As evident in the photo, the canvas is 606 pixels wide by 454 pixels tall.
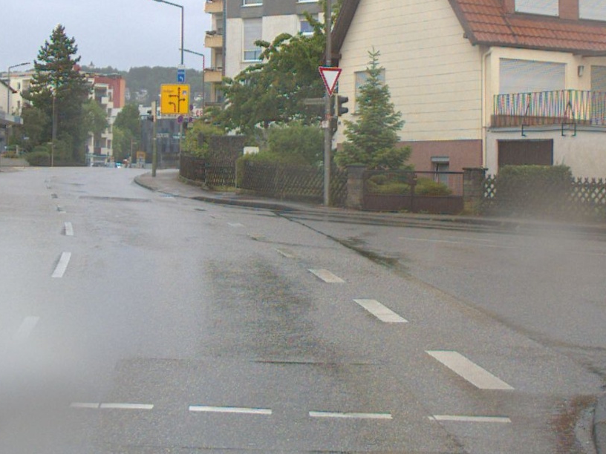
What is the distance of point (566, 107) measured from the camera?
34.1m

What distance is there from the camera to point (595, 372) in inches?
345

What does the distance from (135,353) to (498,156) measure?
24.9 metres

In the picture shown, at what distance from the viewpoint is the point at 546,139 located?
3117 centimetres

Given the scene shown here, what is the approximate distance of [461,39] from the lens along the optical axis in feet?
110

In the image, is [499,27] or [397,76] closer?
[499,27]

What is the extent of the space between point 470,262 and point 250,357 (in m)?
8.10

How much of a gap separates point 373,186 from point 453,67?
4.78 metres

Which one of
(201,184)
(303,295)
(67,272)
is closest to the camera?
(303,295)

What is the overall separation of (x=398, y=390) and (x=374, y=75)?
25.2m

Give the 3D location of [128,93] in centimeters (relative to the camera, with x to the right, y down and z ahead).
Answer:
(-901, -656, 6133)

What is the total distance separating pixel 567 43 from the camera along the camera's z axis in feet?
112

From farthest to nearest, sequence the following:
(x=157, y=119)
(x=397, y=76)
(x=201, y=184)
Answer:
(x=157, y=119)
(x=201, y=184)
(x=397, y=76)

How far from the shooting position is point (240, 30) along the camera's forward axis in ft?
211

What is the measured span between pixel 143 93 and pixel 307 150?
26.8 metres

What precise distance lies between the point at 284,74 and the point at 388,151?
11.3 meters

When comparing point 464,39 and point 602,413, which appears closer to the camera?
point 602,413

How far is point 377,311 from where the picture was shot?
11621mm

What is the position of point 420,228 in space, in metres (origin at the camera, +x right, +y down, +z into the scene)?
(2.32, 0.03, 23.70)

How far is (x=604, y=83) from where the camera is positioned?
3489 cm

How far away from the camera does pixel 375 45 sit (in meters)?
37.1

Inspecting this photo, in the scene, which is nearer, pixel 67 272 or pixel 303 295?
pixel 303 295

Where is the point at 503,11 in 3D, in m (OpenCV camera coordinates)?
(5.65, -5.79, 33.69)
